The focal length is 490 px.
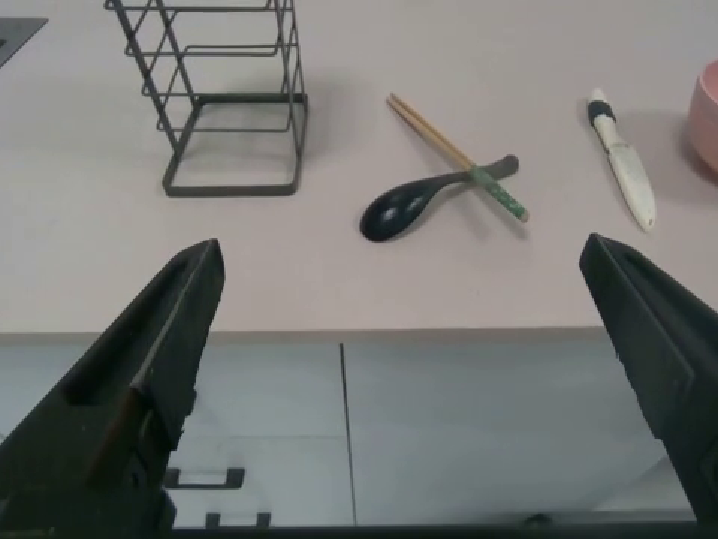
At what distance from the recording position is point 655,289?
104mm

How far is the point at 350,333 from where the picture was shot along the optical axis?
33.6 centimetres

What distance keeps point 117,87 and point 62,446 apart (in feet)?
1.867

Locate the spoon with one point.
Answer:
(425, 201)

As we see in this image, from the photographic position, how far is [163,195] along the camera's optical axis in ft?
1.402

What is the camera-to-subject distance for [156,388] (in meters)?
0.087

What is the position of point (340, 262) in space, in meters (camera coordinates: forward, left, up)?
(0.376, 0.014, 0.005)

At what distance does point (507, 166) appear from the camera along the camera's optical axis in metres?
0.445

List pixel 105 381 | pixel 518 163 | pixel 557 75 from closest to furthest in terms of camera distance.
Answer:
pixel 105 381, pixel 518 163, pixel 557 75

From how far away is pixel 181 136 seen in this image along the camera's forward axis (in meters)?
0.469

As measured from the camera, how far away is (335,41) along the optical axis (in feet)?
2.031

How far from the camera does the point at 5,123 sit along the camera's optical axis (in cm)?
50.1

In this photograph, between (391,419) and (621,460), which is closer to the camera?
(391,419)

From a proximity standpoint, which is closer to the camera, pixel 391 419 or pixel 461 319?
pixel 461 319

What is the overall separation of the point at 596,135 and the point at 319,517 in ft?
2.495

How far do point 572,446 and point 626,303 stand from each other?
58.7cm

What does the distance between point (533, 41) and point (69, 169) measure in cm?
56.4

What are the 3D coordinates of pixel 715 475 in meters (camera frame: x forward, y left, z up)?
(0.079, -0.059, -0.034)
